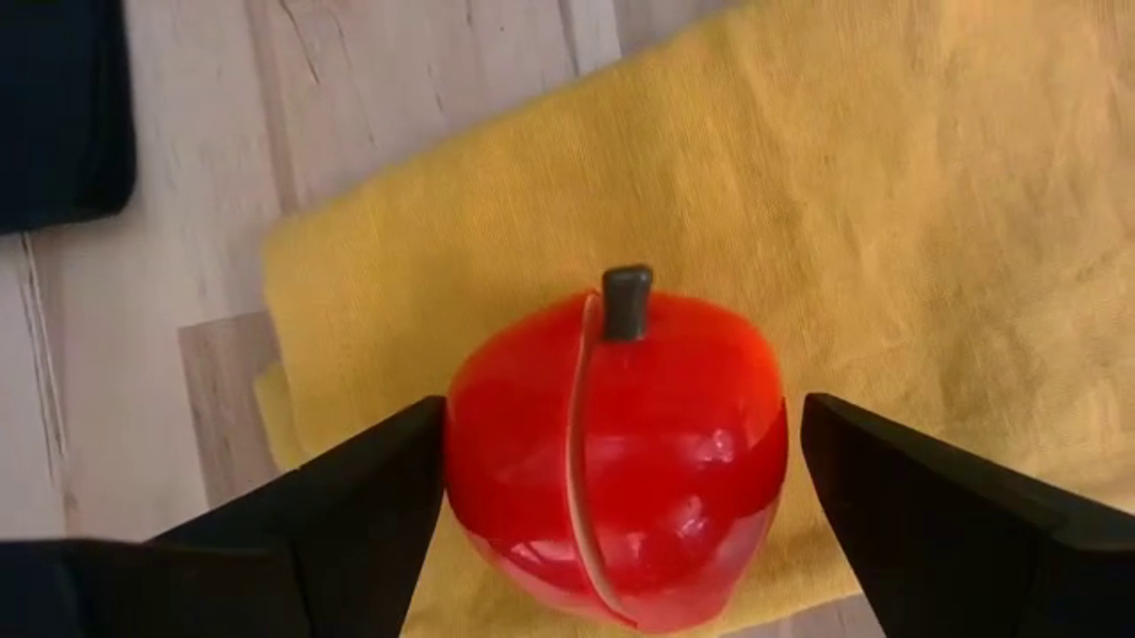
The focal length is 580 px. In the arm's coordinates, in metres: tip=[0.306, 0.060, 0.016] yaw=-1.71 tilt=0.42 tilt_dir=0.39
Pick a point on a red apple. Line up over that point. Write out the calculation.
Red apple: pixel (614, 451)
Spot straight below the gripper: (634, 417)
Gap right in the picture ≈ 0.000 m
Gap up in the picture ≈ 0.000 m
Picture right, in the arm's axes = (cos(yaw), sin(yaw)) = (cos(-1.71), sin(-1.71)) = (-0.139, -0.990)
Picture up, in the arm's axes = (-sin(yaw), cos(yaw)) = (0.990, -0.139)
Move = gap right × picture right + gap up × picture up = 0.000 × (-0.139, -0.990) + 0.000 × (0.990, -0.139) = (0.000, 0.000) m
New position = tip + move = (0.306, 0.060) + (0.000, 0.000) = (0.306, 0.060) m
Length of the move = √(0.000² + 0.000²) = 0.000 m
Lined up to begin with (within 0.02 m)? 0.000 < 0.02, so yes
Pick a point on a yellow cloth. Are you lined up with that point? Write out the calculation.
Yellow cloth: pixel (852, 195)
Spot straight below the gripper: (634, 417)
Gap right in the picture ≈ 0.040 m
Gap up in the picture ≈ 0.043 m
Picture right, in the arm's axes = (cos(yaw), sin(yaw)) = (cos(-1.71), sin(-1.71)) = (-0.139, -0.990)
Picture up, in the arm's axes = (-sin(yaw), cos(yaw)) = (0.990, -0.139)
Move = gap right × picture right + gap up × picture up = 0.040 × (-0.139, -0.990) + 0.043 × (0.990, -0.139) = (0.037, -0.046) m
New position = tip + move = (0.306, 0.060) + (0.037, -0.046) = (0.343, 0.014) m
Length of the move = √(0.037² + (-0.046)²) = 0.059 m
Lined up (within 0.02 m)? 0.059 ≥ 0.02, so no
